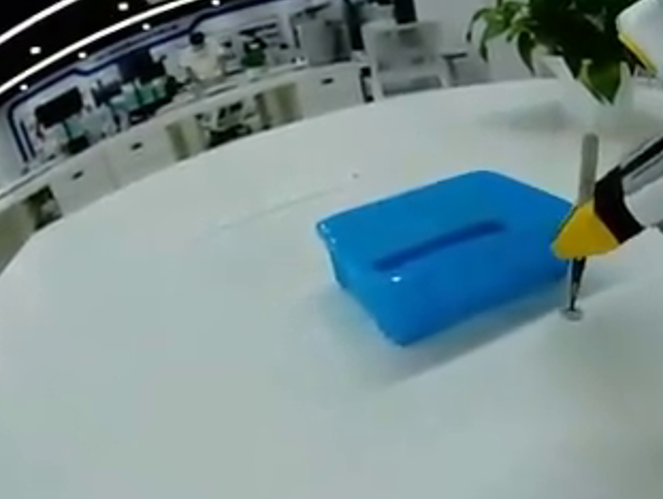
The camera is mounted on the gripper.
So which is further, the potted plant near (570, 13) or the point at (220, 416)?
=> the potted plant near (570, 13)
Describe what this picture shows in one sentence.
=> A yellow-tipped gripper holds a thin upright tool beside a blue plastic bin on a white table, with a leafy plant and an office in the background.
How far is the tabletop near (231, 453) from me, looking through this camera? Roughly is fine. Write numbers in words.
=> twenty-three centimetres
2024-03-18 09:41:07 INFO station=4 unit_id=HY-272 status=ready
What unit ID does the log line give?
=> The unit ID is HY-272.
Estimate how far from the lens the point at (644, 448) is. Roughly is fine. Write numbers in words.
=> seventeen centimetres
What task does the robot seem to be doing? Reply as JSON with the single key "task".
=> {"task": "handling a slender upright tool next to an open container, possibly to put it inside or having just taken it out"}
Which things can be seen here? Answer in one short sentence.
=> There is a blue bin, a white table, a yellow-tipped gripper, a thin tool, a green plant, and office desks and chairs.
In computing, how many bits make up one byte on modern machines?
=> Eight bits
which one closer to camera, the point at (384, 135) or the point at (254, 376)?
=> the point at (254, 376)
